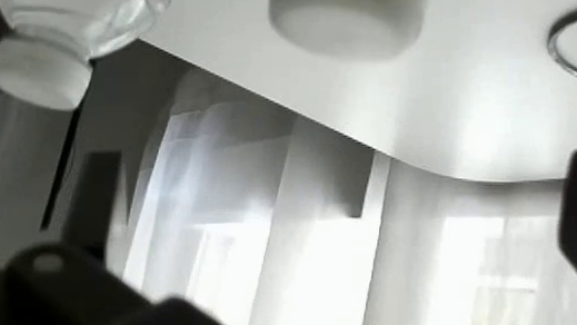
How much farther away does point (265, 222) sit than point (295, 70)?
0.453 metres
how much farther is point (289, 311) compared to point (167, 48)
0.325 metres
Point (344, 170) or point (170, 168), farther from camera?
Point (170, 168)
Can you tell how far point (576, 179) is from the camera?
0.166 metres
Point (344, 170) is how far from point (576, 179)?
0.873 metres
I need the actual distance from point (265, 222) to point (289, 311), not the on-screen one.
0.152 metres
